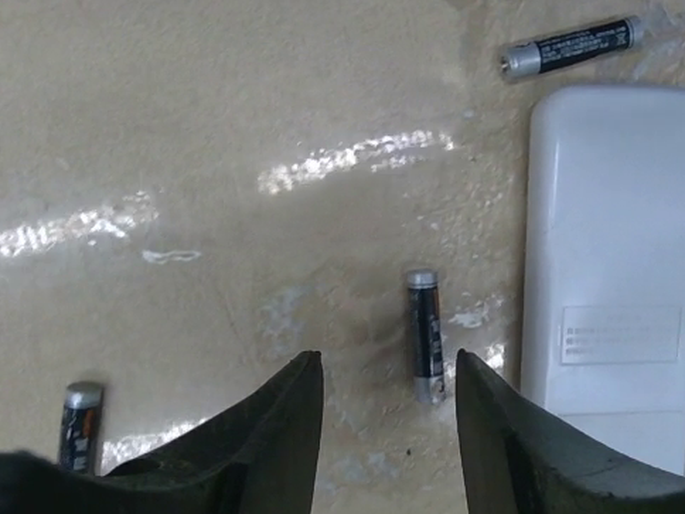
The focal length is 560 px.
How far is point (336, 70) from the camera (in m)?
0.167
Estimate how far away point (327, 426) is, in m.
0.184
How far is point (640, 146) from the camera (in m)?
0.161
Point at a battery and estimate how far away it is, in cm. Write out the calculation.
Pixel: (421, 281)
Edges: (421, 269), (430, 403)
Size in pixels = sqrt((430 - 421)^2 + (403 - 269)^2) = 134 px
Actual size ≈ 4.4 cm
Depth = focal length * actual size / size in pixels = 560 * 4.4 / 134 = 18.4 cm
